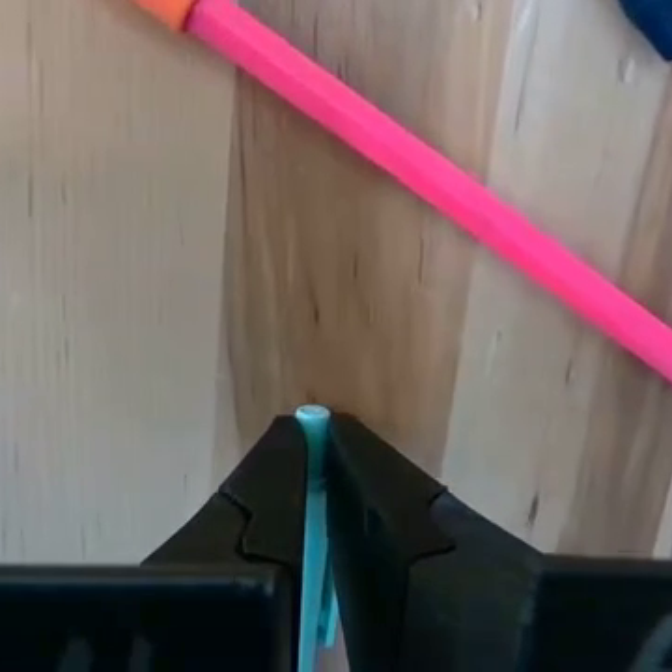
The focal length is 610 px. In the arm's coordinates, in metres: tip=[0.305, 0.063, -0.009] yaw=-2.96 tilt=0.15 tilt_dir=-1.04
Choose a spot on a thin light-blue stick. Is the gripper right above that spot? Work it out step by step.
Thin light-blue stick: pixel (312, 434)
Spot straight below the gripper: (318, 439)
Error right in the image ≈ -0.001 m
Error up in the image ≈ 0.005 m
Image right, in the arm's axes = (cos(yaw), sin(yaw)) = (cos(-2.96), sin(-2.96)) = (-0.984, -0.181)
Image up, in the arm's axes = (-sin(yaw), cos(yaw)) = (0.181, -0.984)
Move = error right × image right + error up × image up = -0.001 × (-0.984, -0.181) + 0.005 × (0.181, -0.984) = (0.002, -0.005) m
New position = tip + move = (0.305, 0.063) + (0.002, -0.005) = (0.307, 0.058) m
Length of the move = √(0.002² + (-0.005)²) = 0.005 m
Lined up (within 0.02 m)? 0.005 < 0.02, so yes
